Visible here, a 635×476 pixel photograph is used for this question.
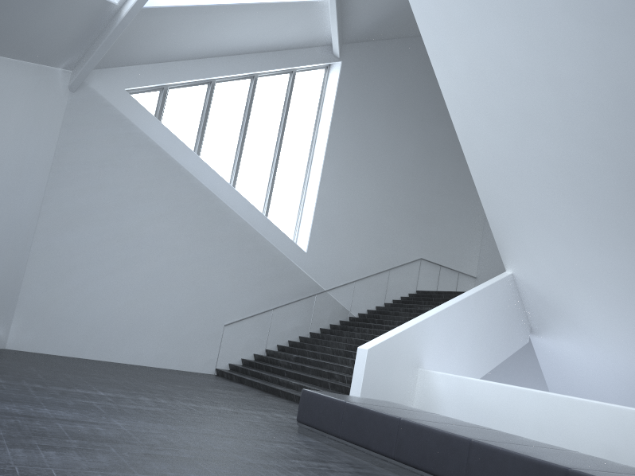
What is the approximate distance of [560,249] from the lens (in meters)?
14.3

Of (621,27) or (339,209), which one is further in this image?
(339,209)

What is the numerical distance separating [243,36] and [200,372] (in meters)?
8.47

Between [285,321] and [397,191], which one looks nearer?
[285,321]

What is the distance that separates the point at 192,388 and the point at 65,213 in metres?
5.02

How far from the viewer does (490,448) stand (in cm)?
622

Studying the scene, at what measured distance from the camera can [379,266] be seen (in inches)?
880

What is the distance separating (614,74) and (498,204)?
219 inches

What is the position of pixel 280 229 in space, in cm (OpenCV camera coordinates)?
(-102, -23, 1953)

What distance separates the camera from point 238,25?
17.0m

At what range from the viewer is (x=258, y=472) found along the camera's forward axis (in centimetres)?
616

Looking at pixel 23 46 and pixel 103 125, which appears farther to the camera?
pixel 103 125

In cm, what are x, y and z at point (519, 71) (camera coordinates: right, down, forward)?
(339, -280, 1173)

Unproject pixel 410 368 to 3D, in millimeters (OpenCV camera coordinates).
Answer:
(1761, 2482, 13353)

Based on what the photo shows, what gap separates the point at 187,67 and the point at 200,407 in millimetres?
9881

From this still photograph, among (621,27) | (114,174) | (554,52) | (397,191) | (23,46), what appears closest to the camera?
(621,27)

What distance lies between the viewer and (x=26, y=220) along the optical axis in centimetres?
1452

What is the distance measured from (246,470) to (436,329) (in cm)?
847

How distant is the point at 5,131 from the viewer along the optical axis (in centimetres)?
1319

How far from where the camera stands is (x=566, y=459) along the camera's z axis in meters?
6.11

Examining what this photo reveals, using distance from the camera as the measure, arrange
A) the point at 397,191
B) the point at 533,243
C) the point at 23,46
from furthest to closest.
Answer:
the point at 397,191, the point at 533,243, the point at 23,46

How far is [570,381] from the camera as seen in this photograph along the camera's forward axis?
59.7 ft

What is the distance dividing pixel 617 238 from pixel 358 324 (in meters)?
9.13
